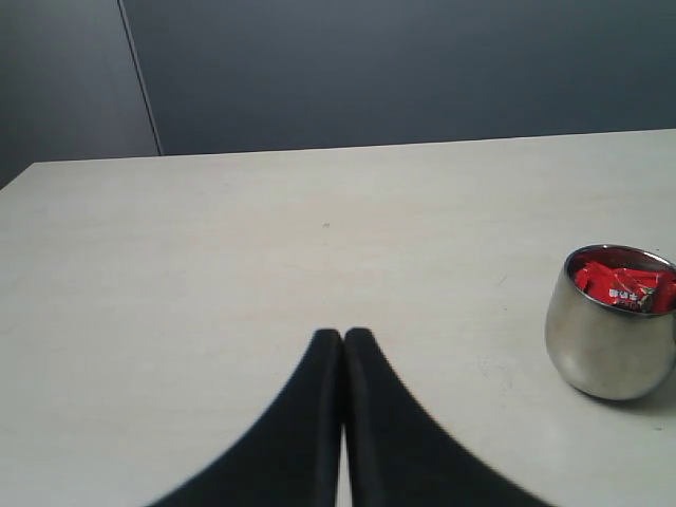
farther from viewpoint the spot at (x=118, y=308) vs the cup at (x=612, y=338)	the spot at (x=118, y=308)
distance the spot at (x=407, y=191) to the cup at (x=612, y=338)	329 millimeters
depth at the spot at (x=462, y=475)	65 millimeters
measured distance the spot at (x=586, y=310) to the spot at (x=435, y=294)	144 millimeters
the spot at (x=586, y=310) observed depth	317 millimeters
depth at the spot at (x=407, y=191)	610 millimeters
